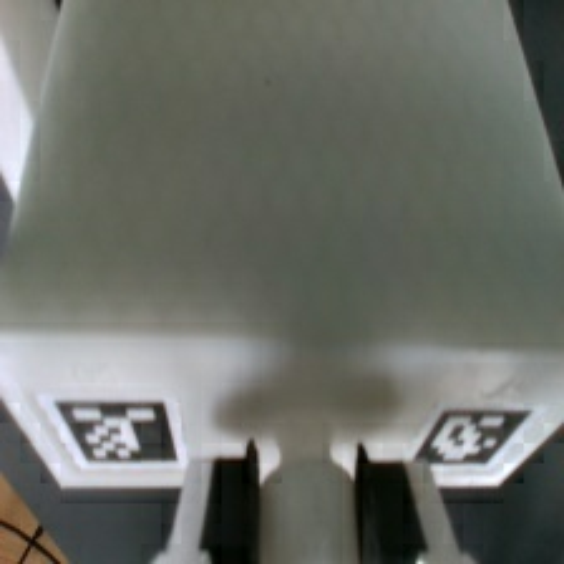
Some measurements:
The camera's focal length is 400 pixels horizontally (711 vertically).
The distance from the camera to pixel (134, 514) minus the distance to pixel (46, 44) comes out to 8.0in.
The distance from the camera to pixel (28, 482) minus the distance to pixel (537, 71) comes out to 7.0in.
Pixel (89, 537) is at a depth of 15.2in.
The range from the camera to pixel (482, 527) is 13.7in.
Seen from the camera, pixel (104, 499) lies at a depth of 13.6in.
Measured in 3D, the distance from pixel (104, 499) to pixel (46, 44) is 10.1in.
